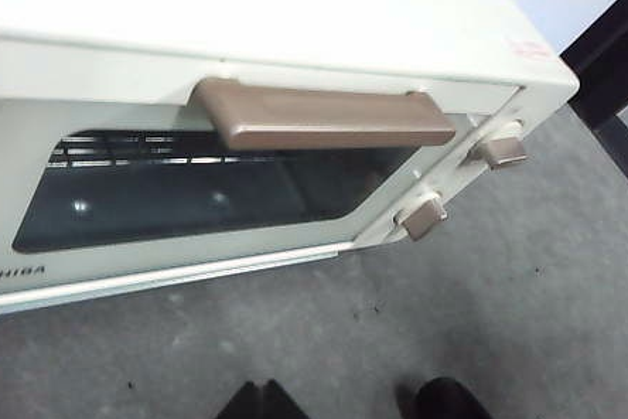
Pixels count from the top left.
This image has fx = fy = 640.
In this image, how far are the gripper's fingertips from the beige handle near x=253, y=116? ~13.4 cm
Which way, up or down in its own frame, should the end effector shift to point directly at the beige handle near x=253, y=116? up
